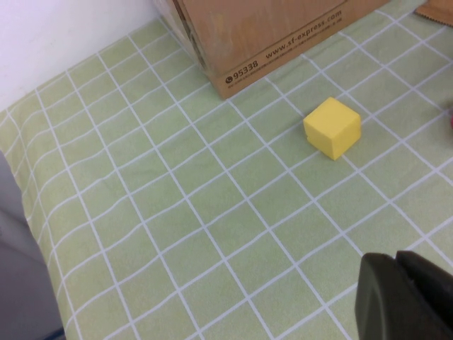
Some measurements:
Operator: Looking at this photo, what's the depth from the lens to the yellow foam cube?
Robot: About 38.1 centimetres
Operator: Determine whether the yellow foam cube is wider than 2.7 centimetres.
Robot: Yes
